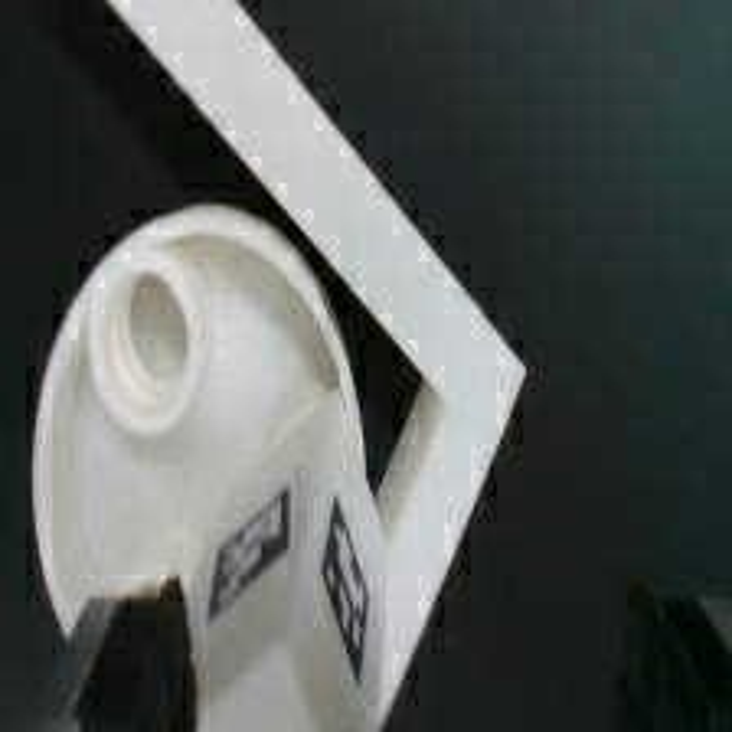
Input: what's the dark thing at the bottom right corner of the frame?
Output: a gripper finger
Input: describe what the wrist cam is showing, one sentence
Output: A white round part with a ring-shaped hole and black-and-white markers sits next to a white angled frame on a dark surface, with dark gripper fingers at the bottom edge.
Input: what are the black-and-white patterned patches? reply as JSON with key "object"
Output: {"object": "fiducial markers"}
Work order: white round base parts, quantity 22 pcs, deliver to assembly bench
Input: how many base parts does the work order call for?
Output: The work order calls for 22 pcs.
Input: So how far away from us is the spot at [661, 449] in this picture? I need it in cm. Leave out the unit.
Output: 21.3
